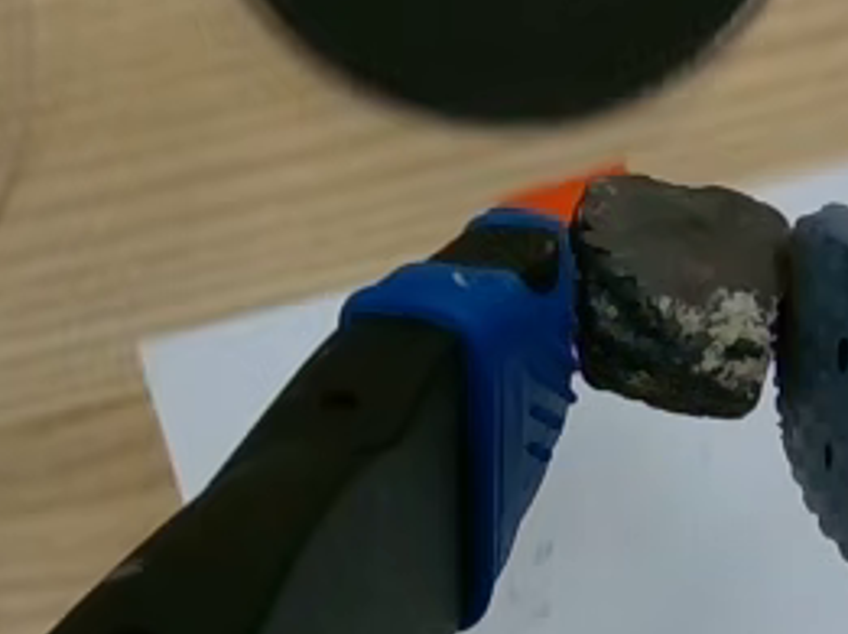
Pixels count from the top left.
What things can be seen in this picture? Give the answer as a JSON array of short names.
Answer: ["rock", "black and blue gripper finger", "blue-grey gripper finger", "orange object", "white paper", "wooden surface", "dark round object"]
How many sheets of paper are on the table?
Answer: There is one sheet of paper on the table.
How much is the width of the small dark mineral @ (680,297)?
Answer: 2.1 centimetres
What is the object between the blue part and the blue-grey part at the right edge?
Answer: A dark rock with pale patches
